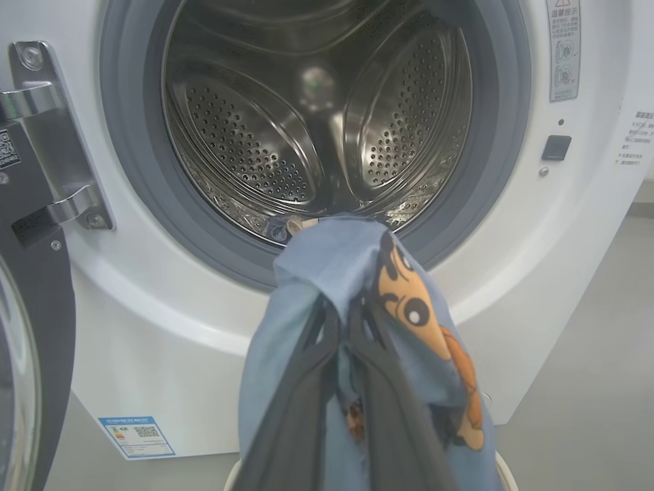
<question>whats closer to the camera the point at (437, 243) or the point at (76, 166)</question>
<answer>the point at (76, 166)</answer>
<question>The point at (582, 69): more than 16 centimetres from the lens or not? Return a boolean.</question>
<answer>true</answer>
<question>what is distance of the point at (320, 54) to the camera</question>
<answer>approx. 55.2 centimetres</answer>
<question>What's the camera's distance to the point at (140, 421)?</question>
<answer>approx. 41.5 centimetres</answer>
<question>How far back from the lens is the point at (125, 356)?</question>
<answer>approx. 35.3 centimetres</answer>
<question>Measure the point at (320, 54) to the point at (140, 421), straight line.</question>
<answer>approx. 58.6 centimetres</answer>
<question>Could you tell me how far apart the point at (582, 69) and the point at (76, 166) really are?</question>
<answer>approx. 40.3 centimetres</answer>
<question>Depth to the point at (229, 178), please.</question>
<answer>approx. 65.8 centimetres</answer>
